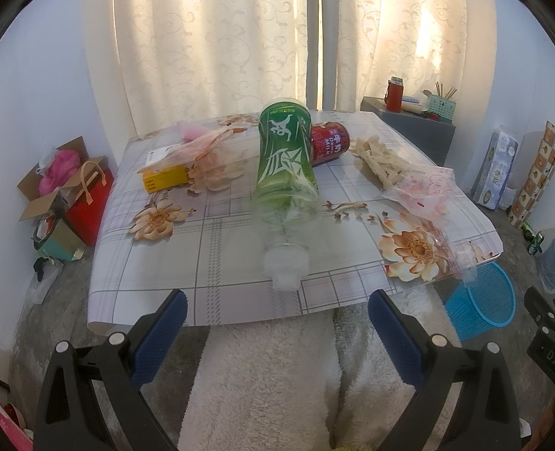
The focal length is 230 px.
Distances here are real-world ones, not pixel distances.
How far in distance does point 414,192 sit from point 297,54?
1035 millimetres

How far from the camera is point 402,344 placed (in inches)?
2.75

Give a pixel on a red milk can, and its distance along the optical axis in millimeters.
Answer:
[330, 142], 325 millimeters

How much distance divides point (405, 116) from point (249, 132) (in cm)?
87.6

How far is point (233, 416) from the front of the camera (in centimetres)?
13.6

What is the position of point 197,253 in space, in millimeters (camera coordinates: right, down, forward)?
(-87, 31, 233)

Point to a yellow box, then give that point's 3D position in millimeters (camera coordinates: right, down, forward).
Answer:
(165,179), at (-174, -73, 317)

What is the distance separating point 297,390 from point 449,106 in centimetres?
145.7

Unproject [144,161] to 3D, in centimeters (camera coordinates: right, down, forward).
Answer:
(-28.8, -14.1, 41.5)

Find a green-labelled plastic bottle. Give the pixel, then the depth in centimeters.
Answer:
[286, 175], 20.2 centimeters

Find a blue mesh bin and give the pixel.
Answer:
(483, 299)

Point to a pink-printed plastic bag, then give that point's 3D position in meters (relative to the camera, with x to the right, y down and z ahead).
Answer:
(421, 190), at (0.213, -0.054, 0.283)

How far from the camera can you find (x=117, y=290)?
7.70 inches

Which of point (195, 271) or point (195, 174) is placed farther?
point (195, 174)

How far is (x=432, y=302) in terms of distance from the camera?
18.7cm

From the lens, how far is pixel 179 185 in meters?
0.333

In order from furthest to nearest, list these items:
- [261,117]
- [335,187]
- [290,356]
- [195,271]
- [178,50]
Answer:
[178,50], [335,187], [261,117], [195,271], [290,356]

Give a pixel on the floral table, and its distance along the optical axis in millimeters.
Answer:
[209,248], 239 millimeters

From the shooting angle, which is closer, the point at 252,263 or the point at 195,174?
the point at 252,263

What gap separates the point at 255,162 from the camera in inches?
14.70

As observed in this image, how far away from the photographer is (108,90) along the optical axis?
0.726 meters

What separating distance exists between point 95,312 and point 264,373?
0.195 m

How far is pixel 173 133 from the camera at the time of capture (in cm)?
52.7
